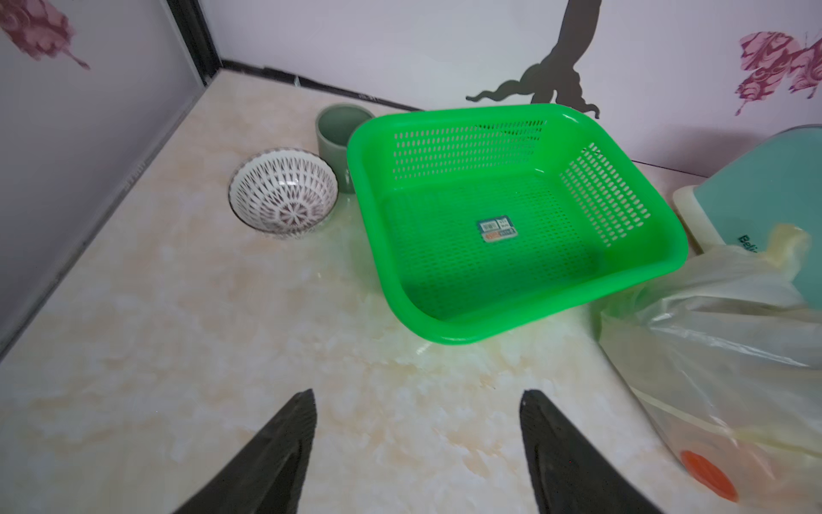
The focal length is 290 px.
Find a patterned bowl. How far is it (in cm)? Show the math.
Position in the image: (284, 184)
Edges: (265, 232), (301, 150)
Apparent size = √((301 - 265)² + (232 - 150)²) = 90 px
Real size ≈ 10.3 cm
Distance from the camera = focal length · real size / apparent size = 290 · 10.3 / 90 = 33.2 cm
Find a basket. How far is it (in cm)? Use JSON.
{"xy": [518, 220], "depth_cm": 42.7}
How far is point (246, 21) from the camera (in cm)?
45.2
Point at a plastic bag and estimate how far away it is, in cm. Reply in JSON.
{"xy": [712, 336], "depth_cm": 25.3}
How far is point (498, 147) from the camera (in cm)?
43.1
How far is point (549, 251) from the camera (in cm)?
40.8
